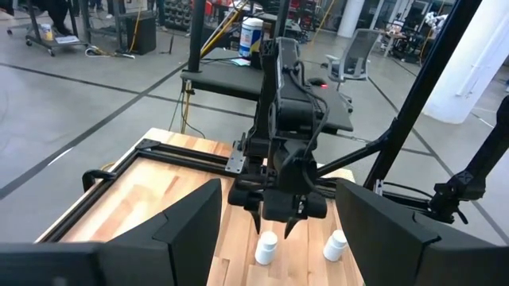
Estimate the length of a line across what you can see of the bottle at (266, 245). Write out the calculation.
Actual size ~ 8.2 cm
Endpoints: (262, 265), (270, 230)
Size in pixels = sqrt((270 - 262)**2 + (265 - 230)**2) = 36 px
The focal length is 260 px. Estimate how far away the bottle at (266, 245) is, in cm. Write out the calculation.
Distance = focal length * actual size / size in pixels = 260 * 8.2 / 36 = 59.2 cm
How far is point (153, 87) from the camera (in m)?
3.39
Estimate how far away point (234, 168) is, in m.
0.82
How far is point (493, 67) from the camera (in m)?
3.35
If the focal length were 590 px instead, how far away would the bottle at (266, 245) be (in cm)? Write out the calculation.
Distance = focal length * actual size / size in pixels = 590 * 8.2 / 36 = 134.4 cm
